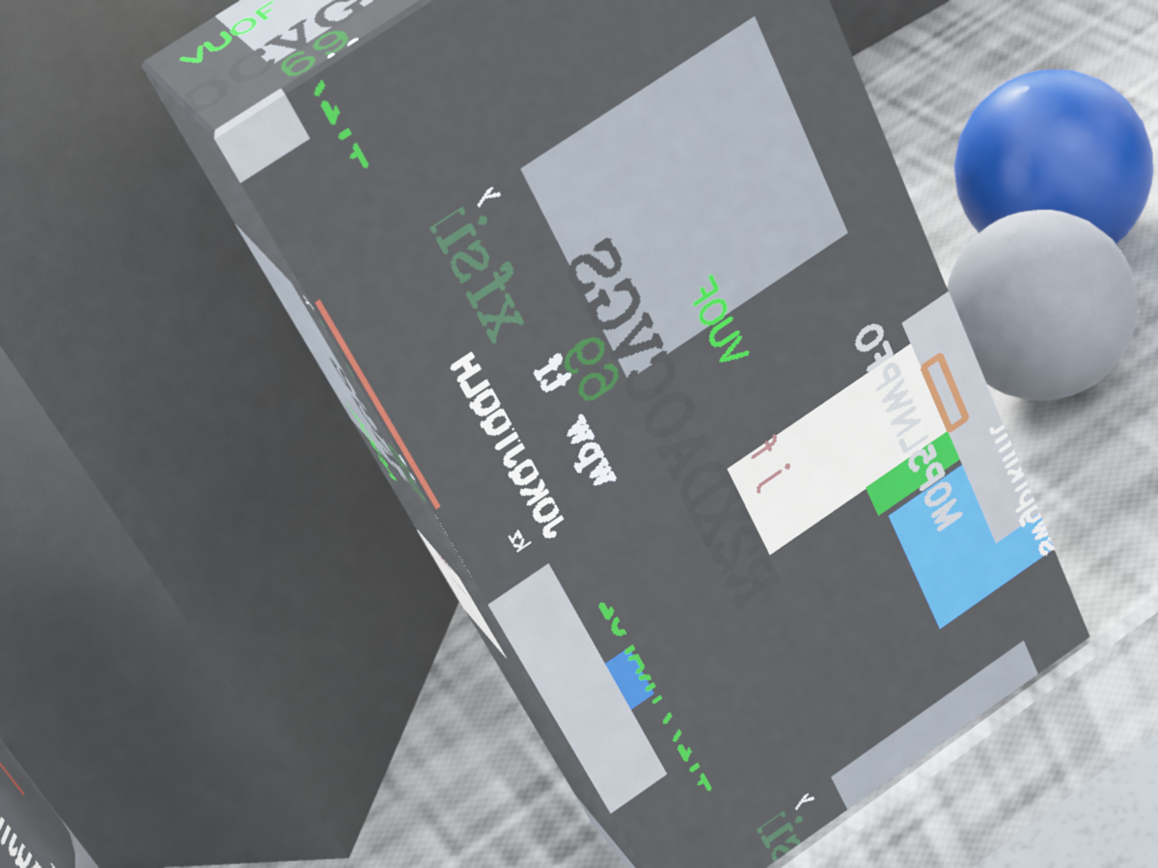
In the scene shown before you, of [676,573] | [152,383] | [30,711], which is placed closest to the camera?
[676,573]

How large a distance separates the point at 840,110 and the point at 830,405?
53mm

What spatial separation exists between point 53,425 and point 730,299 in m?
0.127

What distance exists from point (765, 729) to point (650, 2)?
5.52 inches

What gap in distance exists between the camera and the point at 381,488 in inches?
22.39

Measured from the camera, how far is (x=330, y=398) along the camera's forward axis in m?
0.555

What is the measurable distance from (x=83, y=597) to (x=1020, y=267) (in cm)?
19.8

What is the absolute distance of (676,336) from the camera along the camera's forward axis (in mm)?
434

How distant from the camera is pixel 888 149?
0.437 metres

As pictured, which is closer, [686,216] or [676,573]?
[686,216]

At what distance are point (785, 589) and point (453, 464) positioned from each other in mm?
73

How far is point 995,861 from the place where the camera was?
5.088 feet

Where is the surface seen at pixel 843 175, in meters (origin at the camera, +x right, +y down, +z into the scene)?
(0.044, -0.043, 0.436)

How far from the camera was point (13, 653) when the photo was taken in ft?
1.723

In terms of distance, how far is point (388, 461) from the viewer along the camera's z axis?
445 mm

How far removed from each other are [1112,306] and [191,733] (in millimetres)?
205

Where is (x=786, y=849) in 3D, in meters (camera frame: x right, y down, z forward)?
(0.039, 0.077, 0.491)

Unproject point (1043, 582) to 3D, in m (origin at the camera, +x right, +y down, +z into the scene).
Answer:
(0.086, 0.027, 0.491)

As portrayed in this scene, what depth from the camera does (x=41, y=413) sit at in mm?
473

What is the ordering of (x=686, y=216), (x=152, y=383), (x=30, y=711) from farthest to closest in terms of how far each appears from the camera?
(x=30, y=711) → (x=152, y=383) → (x=686, y=216)

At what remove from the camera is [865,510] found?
0.466 m

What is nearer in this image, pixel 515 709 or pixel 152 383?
pixel 152 383

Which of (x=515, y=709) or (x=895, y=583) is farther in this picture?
(x=515, y=709)
